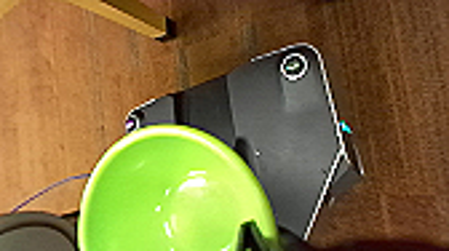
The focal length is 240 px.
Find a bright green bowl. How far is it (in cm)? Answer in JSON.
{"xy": [175, 193], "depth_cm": 17.0}
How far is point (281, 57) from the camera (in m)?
0.538
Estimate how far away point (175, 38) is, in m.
1.059
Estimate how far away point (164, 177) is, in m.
0.163
